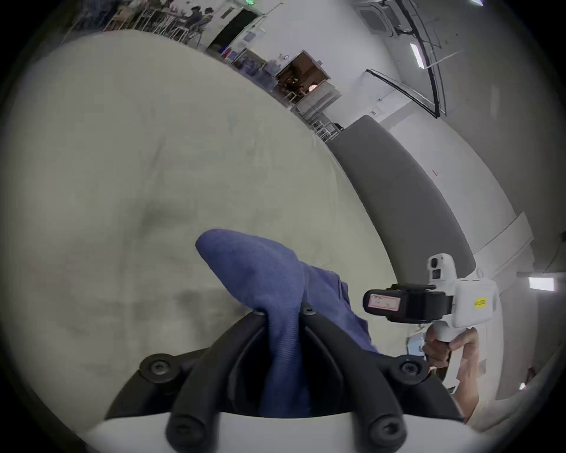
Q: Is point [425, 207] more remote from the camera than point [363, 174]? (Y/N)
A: N.
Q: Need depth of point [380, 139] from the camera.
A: 104.8 cm.
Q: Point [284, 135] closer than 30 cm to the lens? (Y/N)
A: N.
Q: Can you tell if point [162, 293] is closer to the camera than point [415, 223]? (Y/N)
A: Y.
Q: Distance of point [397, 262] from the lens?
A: 83.4 cm.
